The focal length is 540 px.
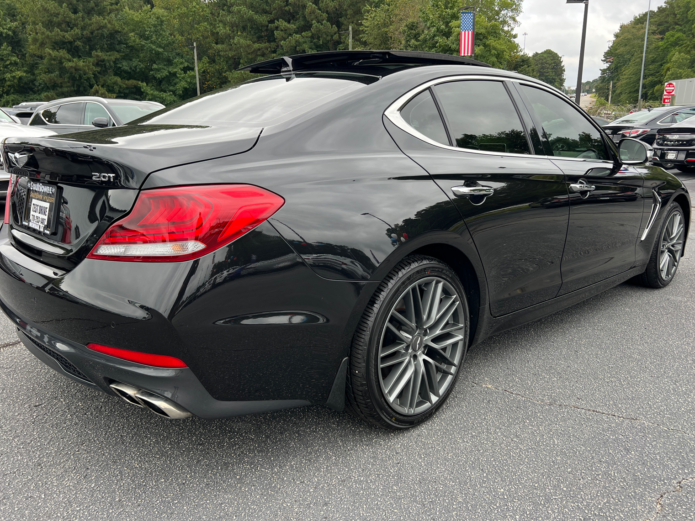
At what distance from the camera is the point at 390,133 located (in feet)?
7.43

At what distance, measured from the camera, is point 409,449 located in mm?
2236

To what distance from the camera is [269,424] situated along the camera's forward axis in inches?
94.1

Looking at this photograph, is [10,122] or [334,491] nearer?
[334,491]

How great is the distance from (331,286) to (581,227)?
74.1 inches

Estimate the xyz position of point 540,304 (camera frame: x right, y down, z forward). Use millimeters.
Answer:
(1070, 243, 3012)

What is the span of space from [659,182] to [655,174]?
7cm

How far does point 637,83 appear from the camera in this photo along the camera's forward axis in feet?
251

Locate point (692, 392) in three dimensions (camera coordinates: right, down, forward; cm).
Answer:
(175, 67, 275)

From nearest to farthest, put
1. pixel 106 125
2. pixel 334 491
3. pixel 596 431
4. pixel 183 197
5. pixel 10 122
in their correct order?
1. pixel 183 197
2. pixel 334 491
3. pixel 596 431
4. pixel 106 125
5. pixel 10 122

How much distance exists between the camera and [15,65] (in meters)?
49.8

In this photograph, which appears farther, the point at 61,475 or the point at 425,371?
the point at 425,371

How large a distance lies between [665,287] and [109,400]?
423 centimetres

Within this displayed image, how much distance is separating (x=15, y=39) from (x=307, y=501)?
62.9 m

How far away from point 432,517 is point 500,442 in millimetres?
571

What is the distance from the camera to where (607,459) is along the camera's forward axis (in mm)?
2197

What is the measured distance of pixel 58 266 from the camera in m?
1.89

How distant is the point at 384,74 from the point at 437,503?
179cm

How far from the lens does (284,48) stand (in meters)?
50.0

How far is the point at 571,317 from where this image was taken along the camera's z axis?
3.79m

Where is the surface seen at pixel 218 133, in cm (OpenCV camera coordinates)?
(-49, -48, 204)

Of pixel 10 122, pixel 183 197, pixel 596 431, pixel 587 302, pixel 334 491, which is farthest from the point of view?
pixel 10 122

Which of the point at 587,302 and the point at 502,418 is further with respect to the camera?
the point at 587,302
